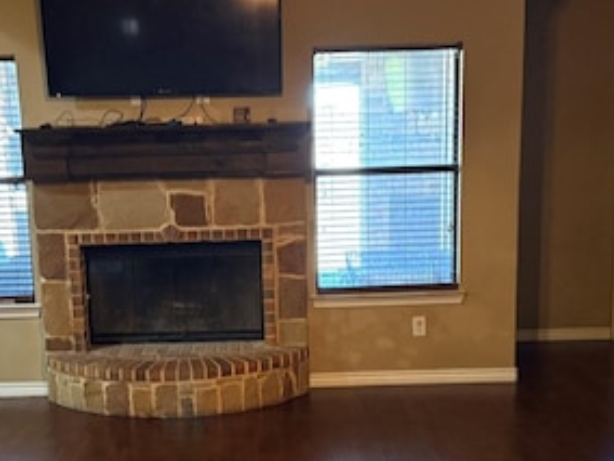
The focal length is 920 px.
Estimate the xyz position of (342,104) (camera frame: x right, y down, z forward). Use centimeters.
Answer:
(20, -72, 547)

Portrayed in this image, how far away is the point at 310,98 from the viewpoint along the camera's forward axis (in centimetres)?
540

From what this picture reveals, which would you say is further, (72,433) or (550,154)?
(550,154)

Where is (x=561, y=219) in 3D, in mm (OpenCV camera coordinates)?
(1780, -63, 6605)

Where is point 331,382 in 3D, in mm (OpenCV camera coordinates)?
(150, 923, 5542)

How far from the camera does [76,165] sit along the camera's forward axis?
518cm

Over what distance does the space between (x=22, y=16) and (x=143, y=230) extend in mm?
1360

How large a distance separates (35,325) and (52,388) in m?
0.41

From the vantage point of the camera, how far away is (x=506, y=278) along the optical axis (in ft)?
18.4

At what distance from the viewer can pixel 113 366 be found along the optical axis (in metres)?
5.03

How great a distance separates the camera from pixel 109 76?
5175mm

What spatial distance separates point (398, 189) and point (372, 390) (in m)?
1.21

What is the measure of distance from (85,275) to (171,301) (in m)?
0.53

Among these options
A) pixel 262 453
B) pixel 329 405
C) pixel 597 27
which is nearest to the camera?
pixel 262 453

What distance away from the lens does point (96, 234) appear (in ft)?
17.3

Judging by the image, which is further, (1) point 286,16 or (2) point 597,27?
(2) point 597,27

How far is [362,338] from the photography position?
18.2ft

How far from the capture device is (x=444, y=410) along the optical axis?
16.5ft

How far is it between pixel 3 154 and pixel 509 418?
324 cm

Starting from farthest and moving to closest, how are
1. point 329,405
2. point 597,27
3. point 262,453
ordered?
point 597,27
point 329,405
point 262,453

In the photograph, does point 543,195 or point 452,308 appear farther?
point 543,195

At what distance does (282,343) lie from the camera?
5.44 m

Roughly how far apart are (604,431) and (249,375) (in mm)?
1881
